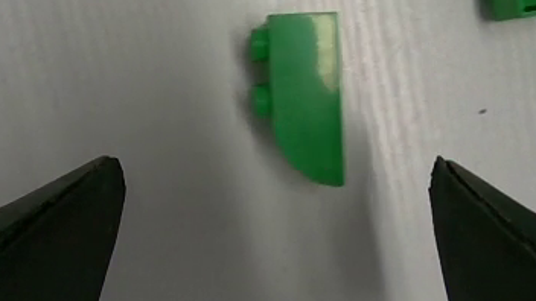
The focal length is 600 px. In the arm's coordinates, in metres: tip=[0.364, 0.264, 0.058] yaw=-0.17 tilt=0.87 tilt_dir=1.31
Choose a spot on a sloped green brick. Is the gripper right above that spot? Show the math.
Sloped green brick: pixel (308, 98)
Where the gripper would land: (266, 154)
Offset right in the image ≈ 0.009 m
Offset up in the image ≈ 0.018 m
Image right, in the arm's axes = (cos(yaw), sin(yaw)) = (cos(-0.17), sin(-0.17)) = (0.986, -0.169)
Image up, in the arm's axes = (-sin(yaw), cos(yaw)) = (0.169, 0.986)
Move = offset right * image right + offset up * image up = 0.009 * (0.986, -0.169) + 0.018 * (0.169, 0.986) = (0.012, 0.016) m
Goal = tip + move = (0.364, 0.264) + (0.012, 0.016) = (0.376, 0.280) m
Length of the move = sqrt(0.012^2 + 0.016^2) = 0.02000 m
Lined up (within 0.02 m)? 0.02000 >= 0.02, so no
